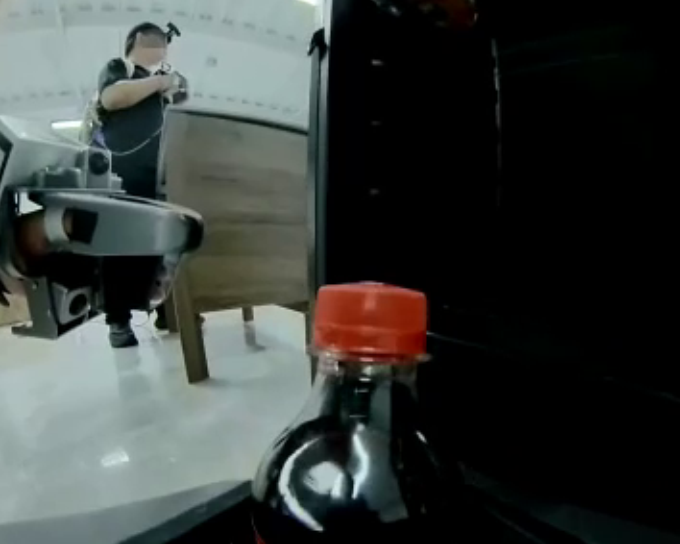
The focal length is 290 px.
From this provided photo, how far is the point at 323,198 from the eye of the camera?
0.258 meters

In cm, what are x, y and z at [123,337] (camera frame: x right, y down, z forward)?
(-99.6, 25.3, 116.2)

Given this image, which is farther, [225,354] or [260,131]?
[225,354]

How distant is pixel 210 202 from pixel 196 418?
55.3cm

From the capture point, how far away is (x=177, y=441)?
18.28 inches

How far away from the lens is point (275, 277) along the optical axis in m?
0.903

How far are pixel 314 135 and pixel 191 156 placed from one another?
0.638m

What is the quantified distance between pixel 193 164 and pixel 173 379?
613mm

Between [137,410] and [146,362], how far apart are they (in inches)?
16.64

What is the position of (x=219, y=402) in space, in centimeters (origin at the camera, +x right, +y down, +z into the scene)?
(-29.7, 30.4, 63.4)

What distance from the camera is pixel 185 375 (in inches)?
32.00

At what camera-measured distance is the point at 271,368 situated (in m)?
0.875

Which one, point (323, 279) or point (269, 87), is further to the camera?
point (269, 87)

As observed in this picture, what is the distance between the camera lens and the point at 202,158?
765 millimetres

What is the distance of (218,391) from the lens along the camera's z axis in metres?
0.700

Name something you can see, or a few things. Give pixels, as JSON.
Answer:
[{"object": "soda bottle", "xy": [350, 529]}]

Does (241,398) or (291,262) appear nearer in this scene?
(241,398)

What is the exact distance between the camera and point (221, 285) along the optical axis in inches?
31.72
